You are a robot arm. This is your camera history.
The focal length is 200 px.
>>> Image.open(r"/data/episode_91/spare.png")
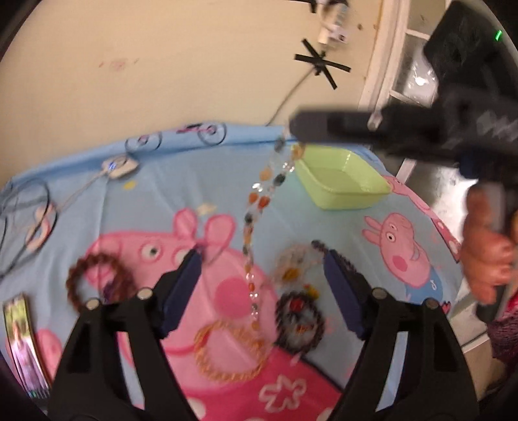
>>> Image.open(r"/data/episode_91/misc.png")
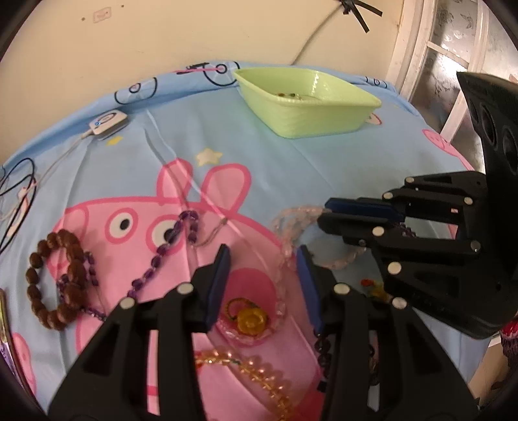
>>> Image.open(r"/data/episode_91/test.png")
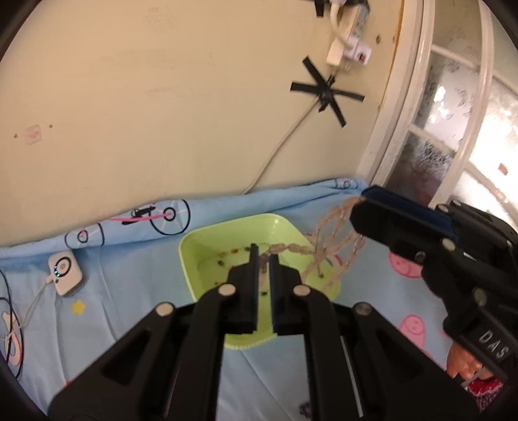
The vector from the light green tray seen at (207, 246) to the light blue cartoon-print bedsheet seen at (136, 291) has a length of 129 mm.
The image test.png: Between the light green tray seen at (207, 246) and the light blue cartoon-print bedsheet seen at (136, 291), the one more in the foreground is the light blue cartoon-print bedsheet.
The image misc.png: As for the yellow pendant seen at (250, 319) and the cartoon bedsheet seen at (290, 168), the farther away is the cartoon bedsheet.
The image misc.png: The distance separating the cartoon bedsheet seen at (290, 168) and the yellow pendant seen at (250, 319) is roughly 136 mm.
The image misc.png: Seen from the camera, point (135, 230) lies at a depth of 131 mm.
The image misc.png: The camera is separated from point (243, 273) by 120 mm.
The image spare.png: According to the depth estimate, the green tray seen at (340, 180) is 412 mm from the camera.
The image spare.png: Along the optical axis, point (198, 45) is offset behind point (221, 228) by 40 mm.
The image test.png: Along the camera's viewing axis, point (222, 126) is 287 mm out.
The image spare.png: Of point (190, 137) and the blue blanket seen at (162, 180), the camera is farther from point (190, 137).
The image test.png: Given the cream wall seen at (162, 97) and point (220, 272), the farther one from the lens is point (220, 272).
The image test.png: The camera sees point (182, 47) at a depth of 180 mm.
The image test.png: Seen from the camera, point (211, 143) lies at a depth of 295 mm.
